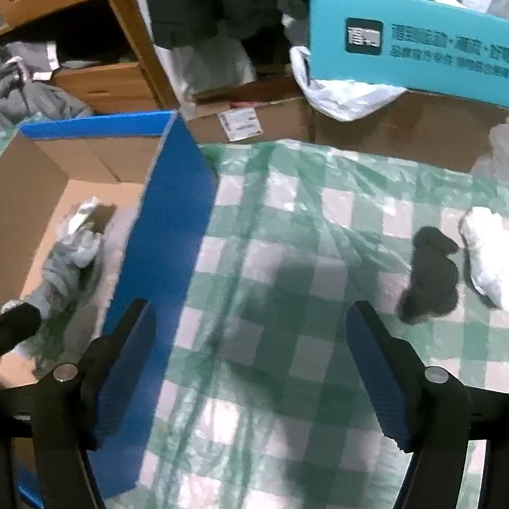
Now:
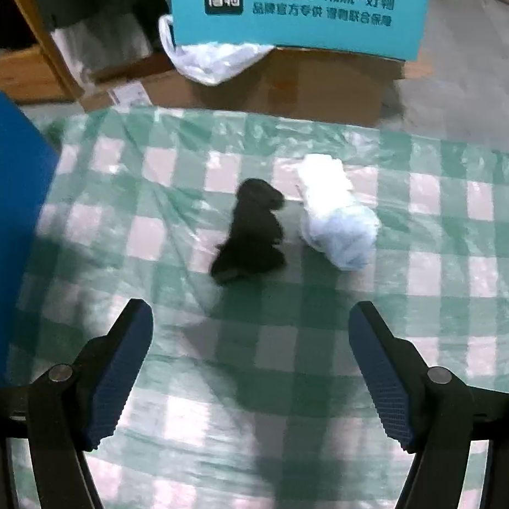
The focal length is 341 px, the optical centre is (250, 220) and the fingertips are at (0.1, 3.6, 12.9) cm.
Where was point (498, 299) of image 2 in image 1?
out of view
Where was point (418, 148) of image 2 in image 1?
out of view
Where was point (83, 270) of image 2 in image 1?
[266, 309]
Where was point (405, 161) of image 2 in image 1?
out of view
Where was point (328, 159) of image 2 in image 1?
[489, 212]
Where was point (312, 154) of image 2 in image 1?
[476, 206]
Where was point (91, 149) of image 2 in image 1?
[261, 183]
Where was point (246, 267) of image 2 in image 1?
[434, 310]
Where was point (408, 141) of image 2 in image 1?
out of view
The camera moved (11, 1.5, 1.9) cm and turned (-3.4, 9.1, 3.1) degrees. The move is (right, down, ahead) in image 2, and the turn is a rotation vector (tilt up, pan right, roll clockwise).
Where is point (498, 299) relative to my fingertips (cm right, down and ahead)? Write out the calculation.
Match in image 1: out of view, so can't triangulate
Estimated depth ≈ 23.5 cm
Right of the camera ≈ 21.8 cm
Down from the camera ≈ 7.0 cm
Offset = (right, down, depth) - fingertips = (21.8, 7.0, 23.5) - (0.1, 3.6, 12.9) = (21.7, 3.4, 10.6) cm
Between the fingers? no
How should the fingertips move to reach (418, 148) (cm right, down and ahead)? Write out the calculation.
Match in image 1: out of view, so can't triangulate
Estimated depth ≈ 27.2 cm
Right of the camera ≈ 14.9 cm
Down from the camera ≈ -6.4 cm
Offset = (right, down, depth) - fingertips = (14.9, -6.4, 27.2) - (0.1, 3.6, 12.9) = (14.8, -10.0, 14.3) cm
Between the fingers? no
